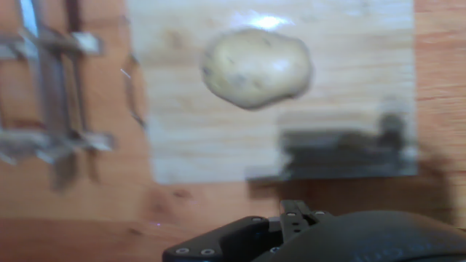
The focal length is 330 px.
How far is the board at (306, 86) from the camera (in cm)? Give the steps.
True size: about 32.3 cm
Edges: (146, 92), (414, 83)
Size in pixels = sqrt((414 - 146)^2 + (92 - 83)^2) = 268 px
Depth = focal length * true size / size in pixels = 330 * 32.3 / 268 = 39.8 cm
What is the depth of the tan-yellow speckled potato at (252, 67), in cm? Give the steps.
True size: about 11.6 cm
Edges: (205, 82), (308, 51)
Size in pixels = sqrt((308 - 205)^2 + (82 - 51)^2) = 108 px
Depth = focal length * true size / size in pixels = 330 * 11.6 / 108 = 35.4 cm
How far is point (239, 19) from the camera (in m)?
0.393
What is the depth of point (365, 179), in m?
0.413
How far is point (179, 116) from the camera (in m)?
0.425
